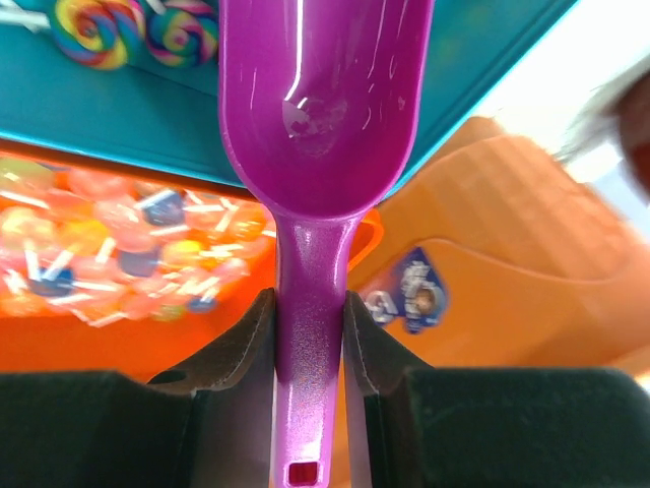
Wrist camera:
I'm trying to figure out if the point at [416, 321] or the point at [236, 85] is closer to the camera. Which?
The point at [236, 85]
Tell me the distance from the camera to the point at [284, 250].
12.2 centimeters
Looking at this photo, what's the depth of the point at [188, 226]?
22.1 centimeters
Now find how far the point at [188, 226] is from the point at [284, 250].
11.8 centimeters
